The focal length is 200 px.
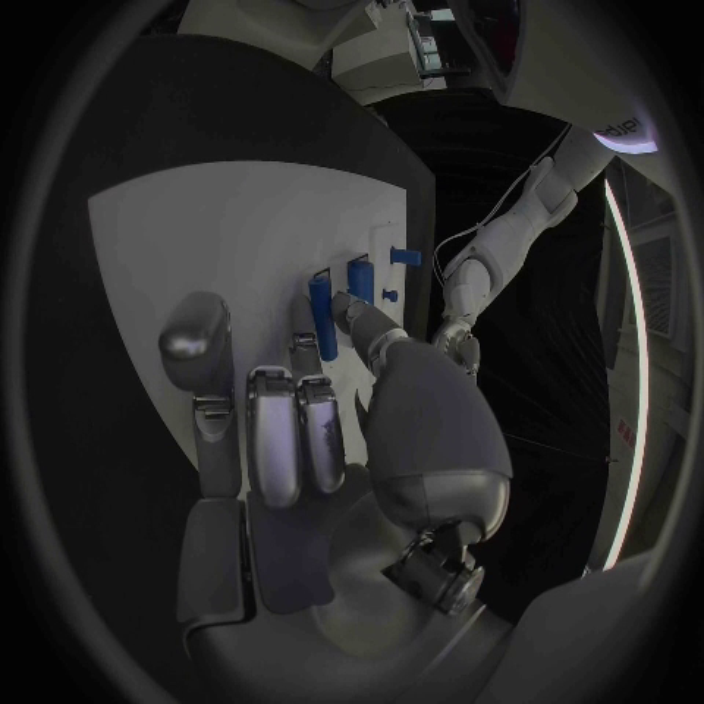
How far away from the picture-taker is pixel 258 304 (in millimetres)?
116

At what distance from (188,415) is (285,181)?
5.17 inches

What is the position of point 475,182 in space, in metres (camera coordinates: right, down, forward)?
(0.811, -0.847, 0.908)

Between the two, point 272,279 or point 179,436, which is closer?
point 179,436

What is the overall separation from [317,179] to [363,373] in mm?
193

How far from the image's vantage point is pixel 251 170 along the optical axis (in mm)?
91

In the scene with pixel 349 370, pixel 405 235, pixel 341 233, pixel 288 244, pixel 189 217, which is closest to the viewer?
pixel 189 217

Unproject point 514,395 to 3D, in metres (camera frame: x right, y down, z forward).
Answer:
(0.840, 0.177, 0.771)

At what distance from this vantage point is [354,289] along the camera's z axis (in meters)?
0.17

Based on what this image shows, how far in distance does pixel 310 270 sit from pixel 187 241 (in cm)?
9.2

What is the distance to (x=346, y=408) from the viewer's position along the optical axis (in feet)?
0.76

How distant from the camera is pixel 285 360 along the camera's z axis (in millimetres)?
144

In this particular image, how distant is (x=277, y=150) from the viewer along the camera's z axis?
0.10m

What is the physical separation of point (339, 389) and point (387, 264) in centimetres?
15.4

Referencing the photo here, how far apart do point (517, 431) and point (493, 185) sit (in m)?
1.17

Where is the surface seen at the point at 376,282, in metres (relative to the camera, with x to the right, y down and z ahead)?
(0.037, -0.069, 0.239)

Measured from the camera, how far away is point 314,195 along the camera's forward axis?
0.445ft

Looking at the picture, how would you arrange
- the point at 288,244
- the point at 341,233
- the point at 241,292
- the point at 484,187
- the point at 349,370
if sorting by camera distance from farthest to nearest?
the point at 484,187 > the point at 349,370 > the point at 341,233 > the point at 288,244 > the point at 241,292

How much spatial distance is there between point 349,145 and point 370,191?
2.06 inches

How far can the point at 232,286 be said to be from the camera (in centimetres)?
9.8

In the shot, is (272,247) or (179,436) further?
(272,247)

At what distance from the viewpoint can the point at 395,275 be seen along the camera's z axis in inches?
11.63

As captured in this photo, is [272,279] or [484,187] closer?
[272,279]
